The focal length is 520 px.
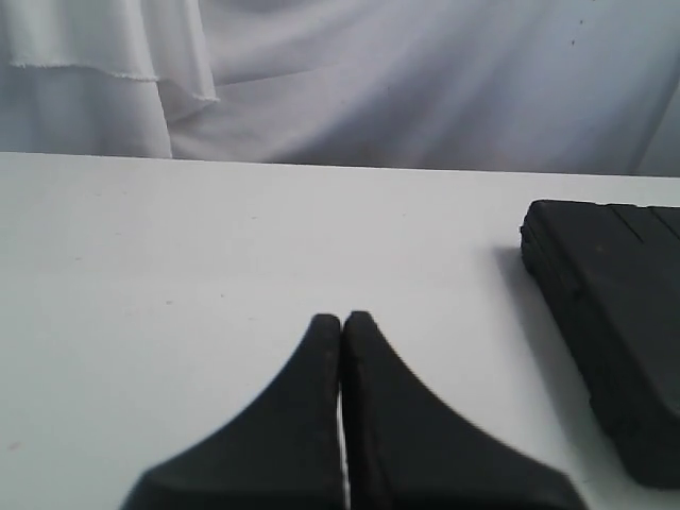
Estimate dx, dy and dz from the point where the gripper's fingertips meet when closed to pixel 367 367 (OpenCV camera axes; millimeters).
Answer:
(3, -8, -29)

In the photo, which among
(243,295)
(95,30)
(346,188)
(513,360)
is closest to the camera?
(513,360)

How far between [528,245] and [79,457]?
38.1cm

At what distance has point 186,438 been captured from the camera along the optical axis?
31.8 centimetres

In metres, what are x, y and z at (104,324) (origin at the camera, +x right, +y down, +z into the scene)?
(-0.179, 0.071, 0.404)

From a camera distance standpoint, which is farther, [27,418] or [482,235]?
[482,235]

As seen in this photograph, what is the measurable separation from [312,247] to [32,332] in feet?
0.788

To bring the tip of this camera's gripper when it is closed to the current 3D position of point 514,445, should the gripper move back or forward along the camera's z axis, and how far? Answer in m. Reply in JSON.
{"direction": "forward", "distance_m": 0.201}

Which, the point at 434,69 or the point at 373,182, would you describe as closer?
the point at 373,182

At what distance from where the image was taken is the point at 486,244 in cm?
52.1

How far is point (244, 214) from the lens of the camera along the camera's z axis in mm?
561

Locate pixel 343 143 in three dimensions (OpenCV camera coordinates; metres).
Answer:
(0.010, -0.150, 0.895)

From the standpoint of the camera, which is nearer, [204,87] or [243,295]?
[243,295]

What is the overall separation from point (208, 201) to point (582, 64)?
2.078 feet

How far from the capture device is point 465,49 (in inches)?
32.53

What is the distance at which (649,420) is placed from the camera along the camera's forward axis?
28.6 centimetres

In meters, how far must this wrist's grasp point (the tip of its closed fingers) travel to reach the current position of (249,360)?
0.269

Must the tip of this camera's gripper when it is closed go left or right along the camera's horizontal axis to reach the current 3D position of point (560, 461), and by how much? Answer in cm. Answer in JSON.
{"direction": "right", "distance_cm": 13.0}

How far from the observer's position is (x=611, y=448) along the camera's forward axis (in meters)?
0.321

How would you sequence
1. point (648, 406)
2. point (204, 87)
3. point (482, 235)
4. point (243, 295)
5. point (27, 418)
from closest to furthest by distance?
point (648, 406)
point (27, 418)
point (243, 295)
point (482, 235)
point (204, 87)

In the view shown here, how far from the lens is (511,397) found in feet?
1.157

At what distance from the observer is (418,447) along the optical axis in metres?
0.064

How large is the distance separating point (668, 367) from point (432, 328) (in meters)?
0.157

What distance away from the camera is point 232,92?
2.820 ft

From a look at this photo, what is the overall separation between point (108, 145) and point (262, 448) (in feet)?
2.835

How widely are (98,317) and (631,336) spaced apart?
1.239 ft

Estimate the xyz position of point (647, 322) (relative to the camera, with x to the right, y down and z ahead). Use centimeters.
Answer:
(19.9, 5.9, 34.0)
